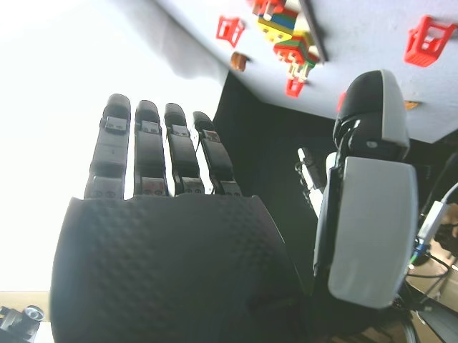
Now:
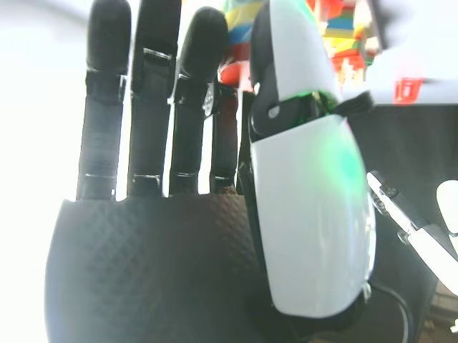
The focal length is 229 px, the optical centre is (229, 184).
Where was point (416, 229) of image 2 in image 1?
[315, 188]
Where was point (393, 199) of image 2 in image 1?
[308, 167]
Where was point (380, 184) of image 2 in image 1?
[304, 157]
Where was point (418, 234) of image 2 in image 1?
[315, 192]
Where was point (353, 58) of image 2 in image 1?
[295, 53]
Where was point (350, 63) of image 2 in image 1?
[293, 55]
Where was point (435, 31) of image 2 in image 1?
[355, 55]
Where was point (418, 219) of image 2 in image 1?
[318, 183]
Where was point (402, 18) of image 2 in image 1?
[332, 38]
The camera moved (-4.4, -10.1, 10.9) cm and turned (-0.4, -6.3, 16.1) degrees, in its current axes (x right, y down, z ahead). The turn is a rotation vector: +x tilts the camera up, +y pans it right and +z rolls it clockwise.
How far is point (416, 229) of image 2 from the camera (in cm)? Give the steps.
Match in image 1: (315, 188)
Lens distortion: too large to triangulate
Estimated depth ≈ 27.2 cm
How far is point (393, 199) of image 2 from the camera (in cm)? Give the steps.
Match in image 1: (308, 167)
Lens distortion: too large to triangulate
Estimated depth ≈ 29.9 cm
